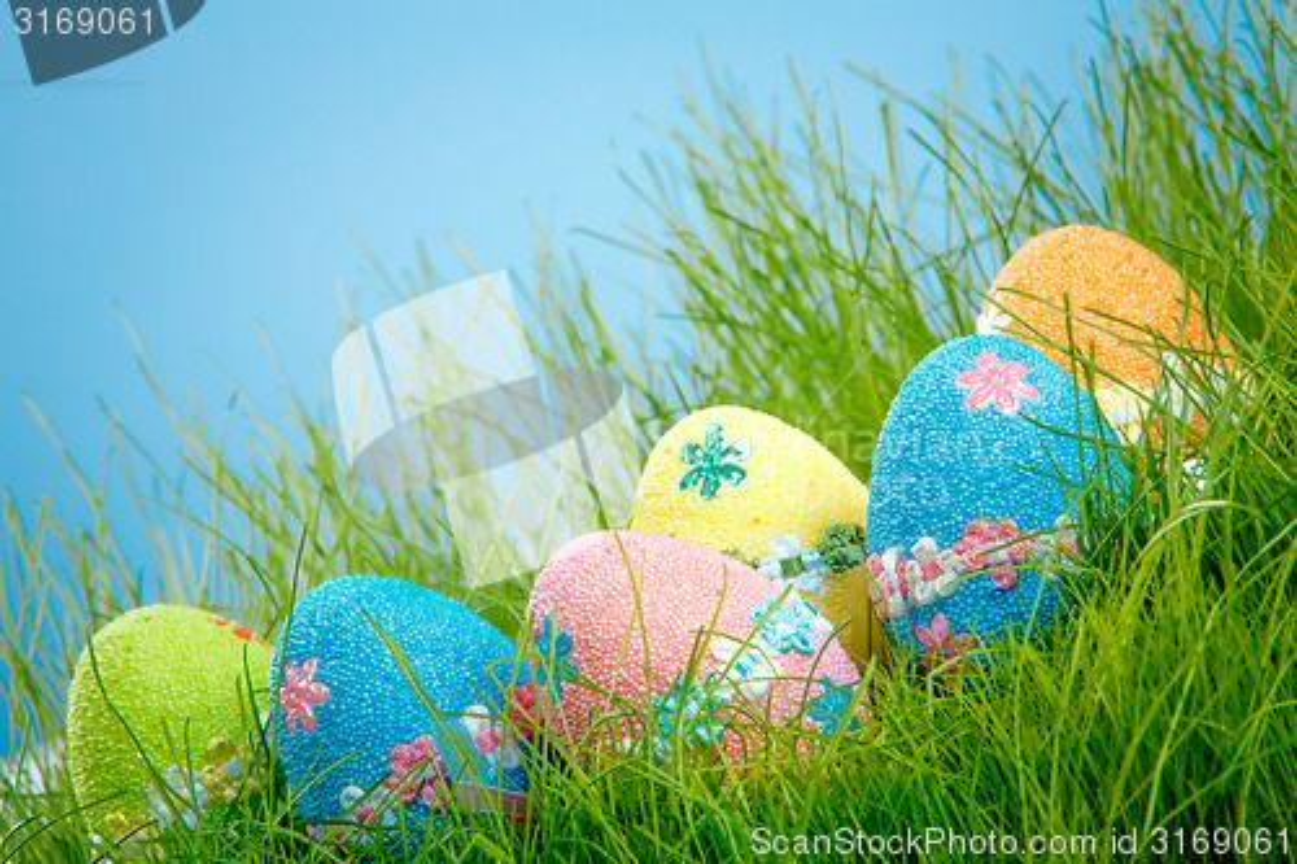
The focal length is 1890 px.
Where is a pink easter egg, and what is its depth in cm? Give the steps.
Position in the image: (673, 626)
Edges: (527, 613), (852, 688)
Size in the image = sqrt((852 - 527)^2 + (688 - 613)^2) = 334 px
True size ≈ 5.3 cm
Distance from the camera = focal length * true size / size in the image = 1890 * 5.3 / 334 = 30.0 cm
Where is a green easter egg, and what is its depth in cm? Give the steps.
Position in the image: (164, 717)
Edges: (107, 836), (214, 616)
Size in the image = sqrt((214 - 107)^2 + (836 - 616)^2) = 245 px
True size ≈ 4.3 cm
Distance from the camera = focal length * true size / size in the image = 1890 * 4.3 / 245 = 33.2 cm
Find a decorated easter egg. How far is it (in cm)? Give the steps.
Position in the image: (981, 499)
Edges: (940, 675), (1018, 341)
Size in the image = sqrt((1018 - 940)^2 + (675 - 341)^2) = 343 px
True size ≈ 5.6 cm
Distance from the camera = focal length * true size / size in the image = 1890 * 5.6 / 343 = 30.9 cm
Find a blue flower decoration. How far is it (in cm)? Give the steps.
Position in the image: (556, 655)
Edges: (548, 616), (561, 691)
Size in the image = sqrt((561 - 548)^2 + (691 - 616)^2) = 76 px
True size ≈ 1.2 cm
Distance from the camera = focal length * true size / size in the image = 1890 * 1.2 / 76 = 29.8 cm
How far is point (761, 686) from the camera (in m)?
0.299
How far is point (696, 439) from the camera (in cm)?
33.8
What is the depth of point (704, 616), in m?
0.301
